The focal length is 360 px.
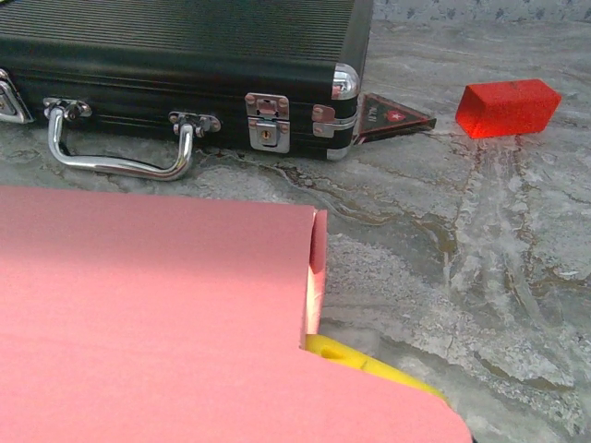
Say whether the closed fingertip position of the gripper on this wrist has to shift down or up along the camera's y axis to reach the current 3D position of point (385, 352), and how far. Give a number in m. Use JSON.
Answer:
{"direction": "down", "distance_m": 0.023}

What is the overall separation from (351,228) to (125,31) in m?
0.20

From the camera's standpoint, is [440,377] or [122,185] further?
[122,185]

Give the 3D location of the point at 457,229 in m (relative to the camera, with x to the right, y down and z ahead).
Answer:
(0.094, 0.004, 0.211)

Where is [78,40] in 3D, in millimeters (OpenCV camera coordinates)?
(-144, -120, 235)

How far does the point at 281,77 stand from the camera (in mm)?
208

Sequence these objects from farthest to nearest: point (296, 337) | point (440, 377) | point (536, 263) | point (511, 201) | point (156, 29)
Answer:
point (156, 29), point (511, 201), point (536, 263), point (440, 377), point (296, 337)

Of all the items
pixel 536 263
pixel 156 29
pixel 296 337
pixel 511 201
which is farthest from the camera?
pixel 156 29

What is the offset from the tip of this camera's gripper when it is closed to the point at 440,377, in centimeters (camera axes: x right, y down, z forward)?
(6.0, 3.1, 6.0)

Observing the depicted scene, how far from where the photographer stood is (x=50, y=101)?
24.7 cm

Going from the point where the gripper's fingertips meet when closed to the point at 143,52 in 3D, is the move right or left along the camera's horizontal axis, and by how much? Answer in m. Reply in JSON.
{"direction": "left", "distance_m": 0.097}

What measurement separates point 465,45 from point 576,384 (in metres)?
0.36

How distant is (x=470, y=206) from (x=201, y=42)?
201mm

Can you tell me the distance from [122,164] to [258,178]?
8.9 centimetres

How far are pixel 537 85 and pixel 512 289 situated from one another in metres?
0.17

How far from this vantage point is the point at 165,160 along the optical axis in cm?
25.4

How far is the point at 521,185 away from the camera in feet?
0.77

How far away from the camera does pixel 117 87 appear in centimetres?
23.2

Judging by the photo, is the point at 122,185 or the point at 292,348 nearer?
the point at 292,348

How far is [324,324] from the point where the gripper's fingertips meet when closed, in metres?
0.08

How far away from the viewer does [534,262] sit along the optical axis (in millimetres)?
194

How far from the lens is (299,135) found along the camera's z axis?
0.23 metres

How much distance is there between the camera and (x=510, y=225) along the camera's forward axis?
21.2cm

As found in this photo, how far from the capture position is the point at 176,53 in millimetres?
222

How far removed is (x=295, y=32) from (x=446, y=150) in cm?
13.5

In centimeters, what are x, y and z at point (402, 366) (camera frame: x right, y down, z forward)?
(4.6, 6.3, 15.7)

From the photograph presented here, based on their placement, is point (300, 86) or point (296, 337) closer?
point (296, 337)
